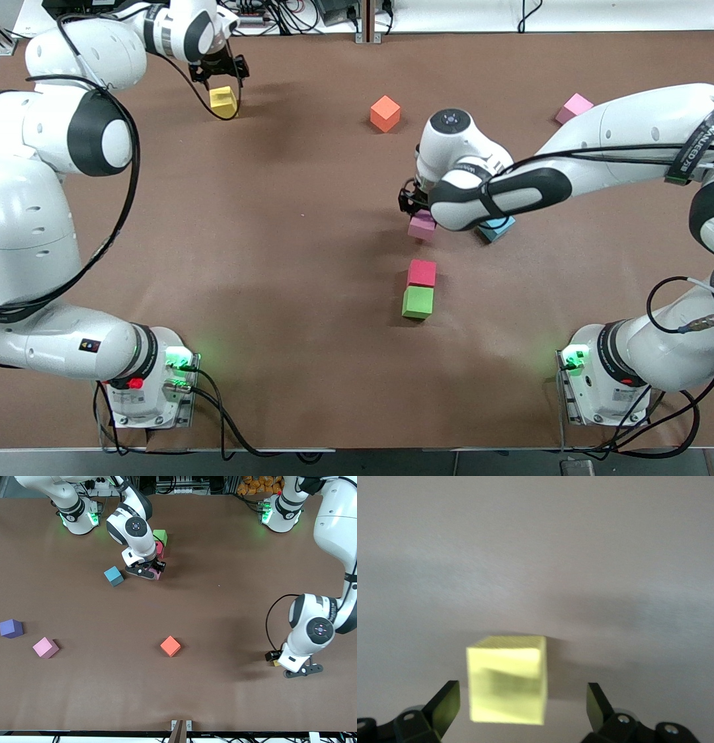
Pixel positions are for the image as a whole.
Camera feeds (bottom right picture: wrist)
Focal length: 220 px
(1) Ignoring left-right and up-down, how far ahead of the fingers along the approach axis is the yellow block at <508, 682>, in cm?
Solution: 0.8 cm
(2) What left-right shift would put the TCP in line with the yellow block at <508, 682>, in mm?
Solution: left by 13 mm
